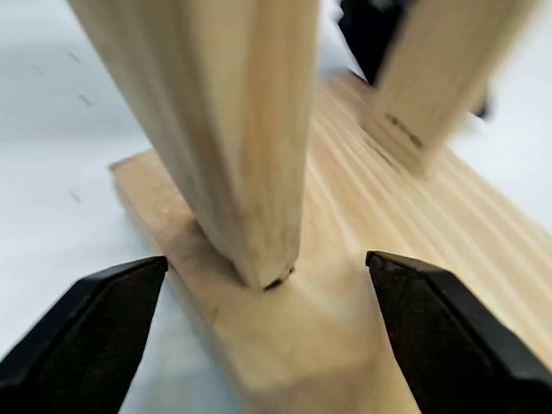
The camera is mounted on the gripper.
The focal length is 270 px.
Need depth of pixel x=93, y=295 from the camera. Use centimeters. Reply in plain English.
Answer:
Pixel x=93, y=295 appears at a camera distance of 6.3 cm.
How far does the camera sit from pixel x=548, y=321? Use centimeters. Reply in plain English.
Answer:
In camera coordinates, pixel x=548, y=321 has a depth of 10.4 cm.
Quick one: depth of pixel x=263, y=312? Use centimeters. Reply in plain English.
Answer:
Measured from the camera, pixel x=263, y=312 is 9.2 cm away.
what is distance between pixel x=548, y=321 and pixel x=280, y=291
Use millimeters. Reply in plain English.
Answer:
The distance separating pixel x=548, y=321 and pixel x=280, y=291 is roughly 110 mm.
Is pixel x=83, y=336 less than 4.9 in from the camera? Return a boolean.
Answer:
true
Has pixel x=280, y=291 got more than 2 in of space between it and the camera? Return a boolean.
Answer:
true
